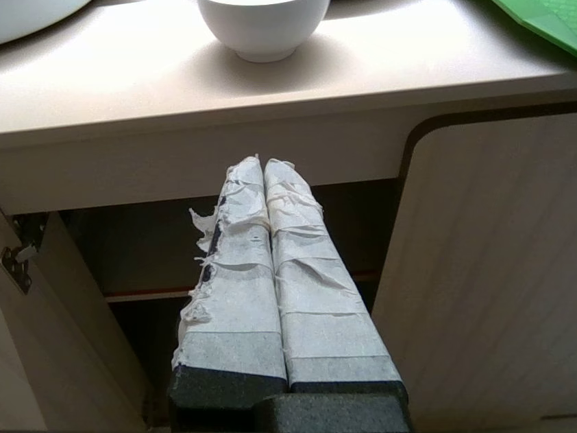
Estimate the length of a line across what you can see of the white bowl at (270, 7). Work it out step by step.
Actual size ≈ 9.9 cm
Edges: (199, 7), (327, 7)
Size in the image = 327 - 199 = 128 px
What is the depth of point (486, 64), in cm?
34.9
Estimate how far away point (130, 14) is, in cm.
48.7
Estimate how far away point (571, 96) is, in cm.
36.1
